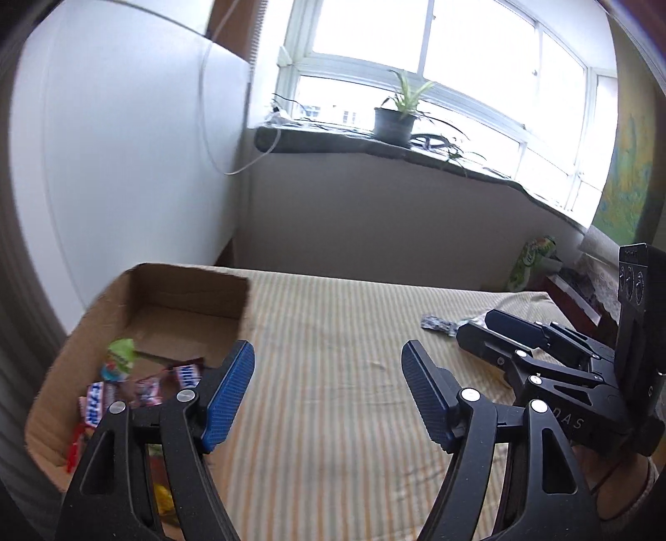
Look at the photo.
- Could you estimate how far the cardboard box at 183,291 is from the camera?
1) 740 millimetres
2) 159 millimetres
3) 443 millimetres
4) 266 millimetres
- 4)
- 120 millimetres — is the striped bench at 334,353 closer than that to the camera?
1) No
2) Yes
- 1)
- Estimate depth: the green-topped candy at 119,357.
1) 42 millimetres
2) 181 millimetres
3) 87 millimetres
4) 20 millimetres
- 2)
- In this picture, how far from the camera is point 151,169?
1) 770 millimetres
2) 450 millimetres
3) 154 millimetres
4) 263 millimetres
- 4)
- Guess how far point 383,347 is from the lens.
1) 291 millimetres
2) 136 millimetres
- 1)
